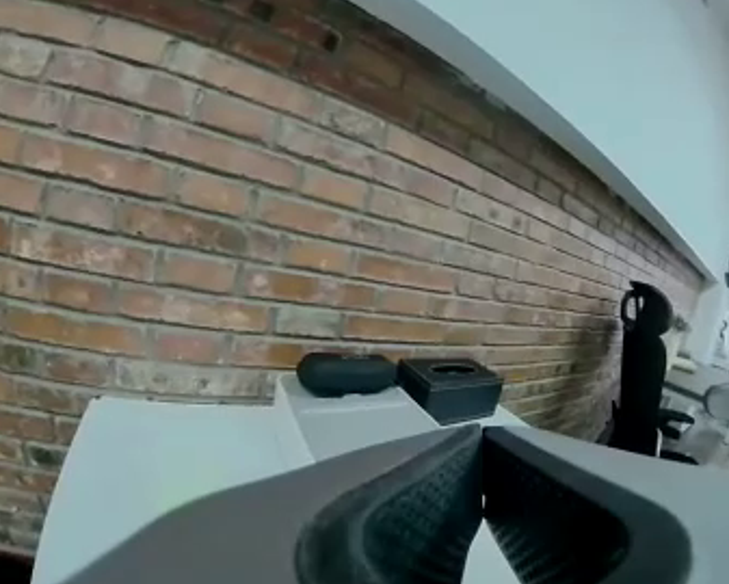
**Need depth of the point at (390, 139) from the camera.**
55.4 cm

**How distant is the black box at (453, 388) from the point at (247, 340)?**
36.8 cm

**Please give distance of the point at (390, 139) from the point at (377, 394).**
43.9 cm

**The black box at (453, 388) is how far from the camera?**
58.8 cm

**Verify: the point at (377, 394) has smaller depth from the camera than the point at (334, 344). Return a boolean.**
True

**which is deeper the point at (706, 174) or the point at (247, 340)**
The point at (706, 174)

